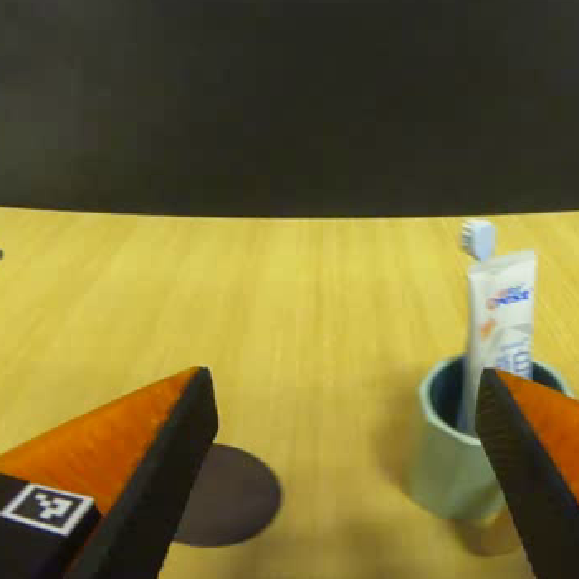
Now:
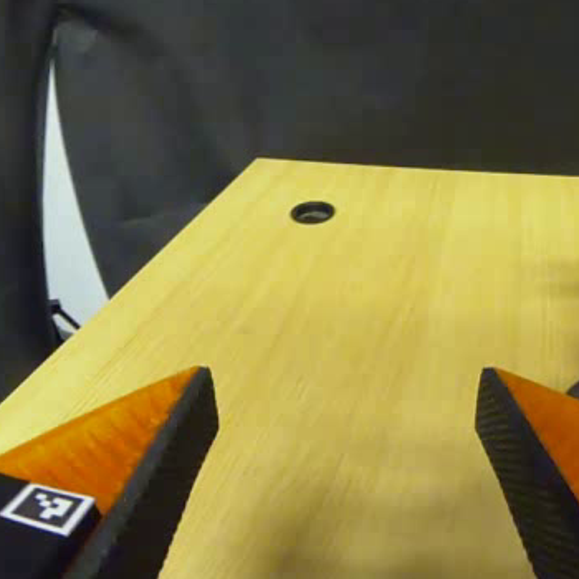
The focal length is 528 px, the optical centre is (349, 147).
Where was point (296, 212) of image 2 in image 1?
out of view
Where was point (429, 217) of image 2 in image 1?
[77, 262]
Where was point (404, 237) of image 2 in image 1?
[44, 283]
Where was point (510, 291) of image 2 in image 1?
[122, 344]
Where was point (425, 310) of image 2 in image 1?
[31, 360]
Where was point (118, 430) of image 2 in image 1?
on the gripper
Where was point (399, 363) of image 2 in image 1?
out of view
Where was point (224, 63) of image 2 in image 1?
out of view
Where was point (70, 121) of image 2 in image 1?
out of view
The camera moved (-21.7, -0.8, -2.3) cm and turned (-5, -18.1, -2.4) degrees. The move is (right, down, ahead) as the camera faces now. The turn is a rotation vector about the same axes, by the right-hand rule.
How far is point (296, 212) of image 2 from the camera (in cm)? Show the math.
Same point in image 1: out of view, so can't triangulate
Estimated depth: about 63.0 cm
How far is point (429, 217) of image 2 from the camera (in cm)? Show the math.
Same point in image 1: (77, 262)
Lens distortion: too large to triangulate
Estimated depth: about 60.0 cm
